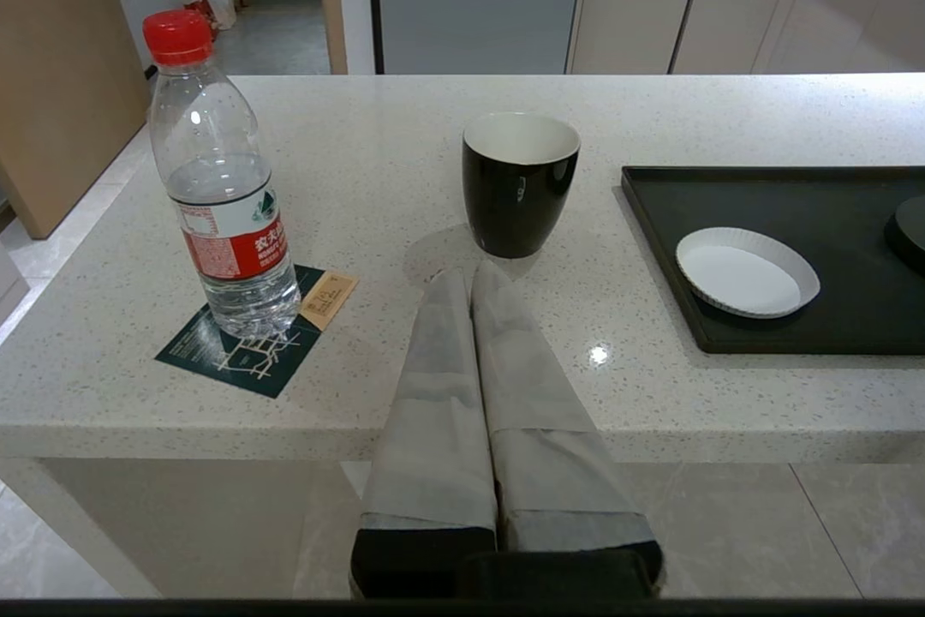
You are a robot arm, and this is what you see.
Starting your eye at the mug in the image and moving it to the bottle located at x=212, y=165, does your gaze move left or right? left
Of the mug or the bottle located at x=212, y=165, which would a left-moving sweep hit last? the bottle
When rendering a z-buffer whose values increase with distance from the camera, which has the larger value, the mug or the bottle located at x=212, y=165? the mug
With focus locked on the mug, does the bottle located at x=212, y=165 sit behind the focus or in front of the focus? in front of the focus
